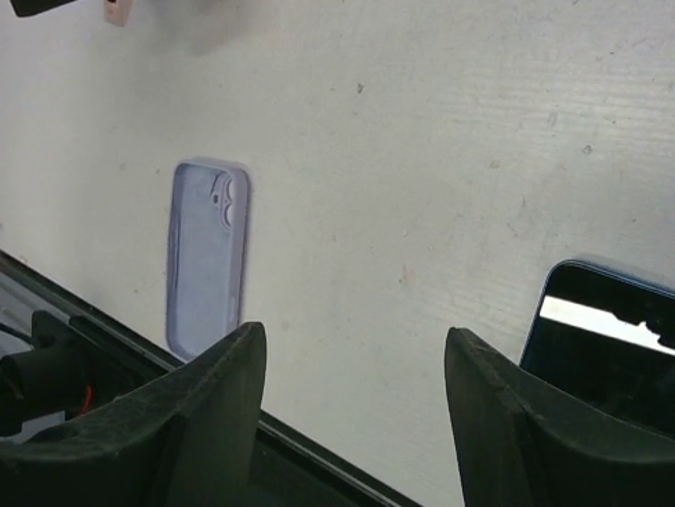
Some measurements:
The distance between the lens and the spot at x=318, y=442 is 34.6 centimeters.
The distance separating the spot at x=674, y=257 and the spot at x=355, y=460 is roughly 21.1 centimeters.
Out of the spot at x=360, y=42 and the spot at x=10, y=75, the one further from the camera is the spot at x=10, y=75.
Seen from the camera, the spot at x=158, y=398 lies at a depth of 9.2 centimeters.
